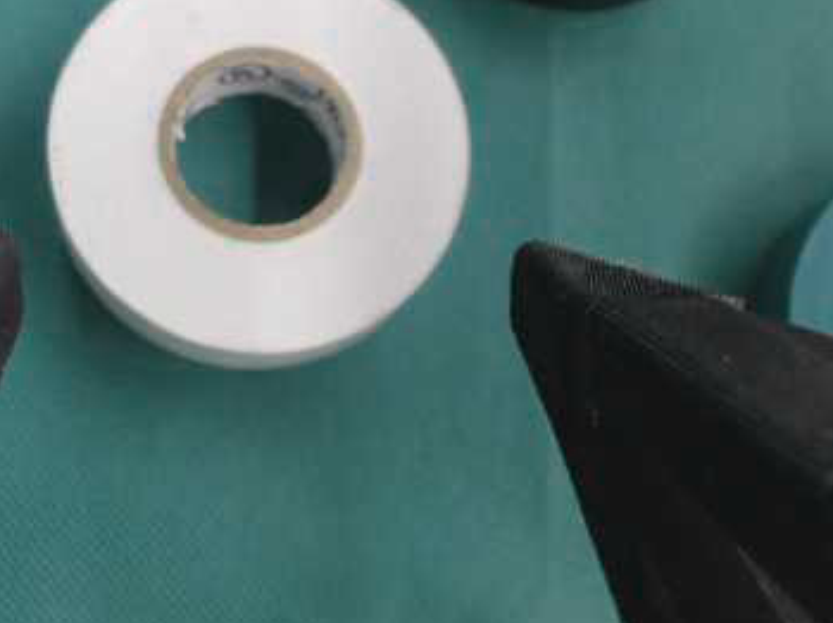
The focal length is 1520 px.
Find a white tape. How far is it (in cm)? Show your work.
Position in the image: (117, 158)
Edge pixels: (46, 158), (470, 158)
Apparent span = 470 - 46 = 424 px
Physical span ≈ 7.5 cm
Distance from the camera = focal length × physical span / apparent span = 1520 × 7.5 / 424 = 26.9 cm
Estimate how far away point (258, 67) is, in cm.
27.6
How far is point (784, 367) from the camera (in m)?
0.11
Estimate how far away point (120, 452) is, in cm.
26.9
